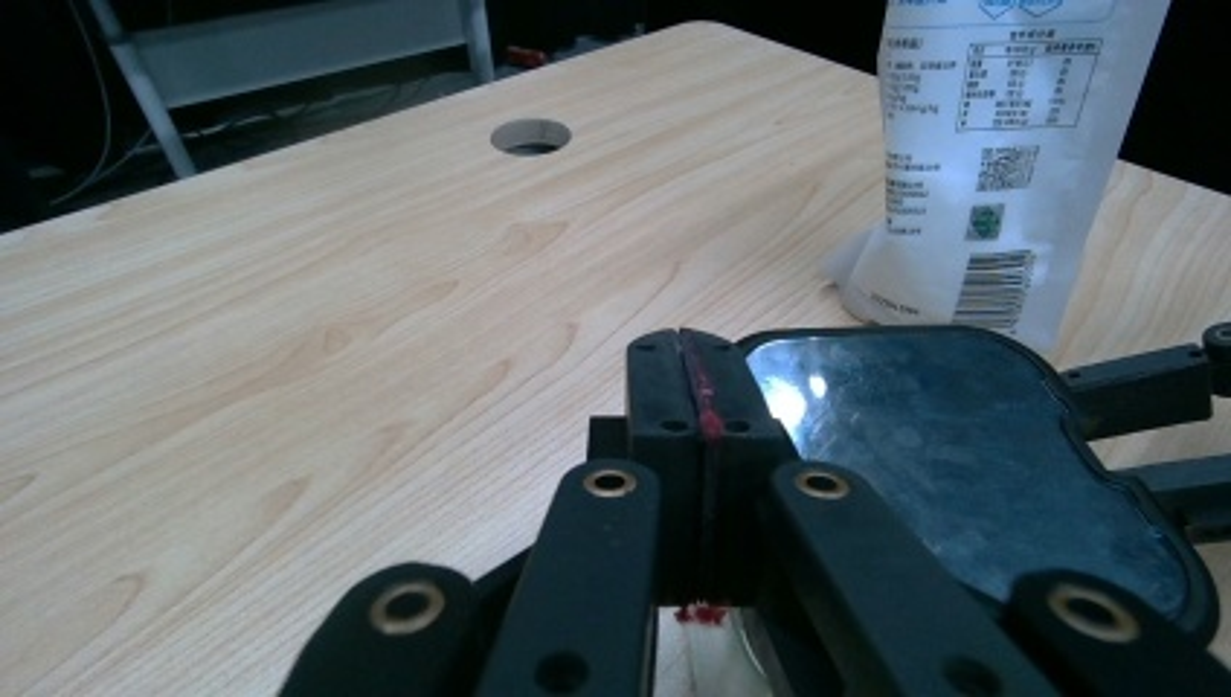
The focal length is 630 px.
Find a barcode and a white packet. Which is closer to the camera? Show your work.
Barcode: at (997, 271), depth ≈ 23.1 cm
White packet: at (1011, 74), depth ≈ 20.4 cm
Depths: 20.4 < 23.1
Closer to the camera: white packet
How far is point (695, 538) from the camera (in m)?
0.08
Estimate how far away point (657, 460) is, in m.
0.08
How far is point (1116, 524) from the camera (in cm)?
8.8
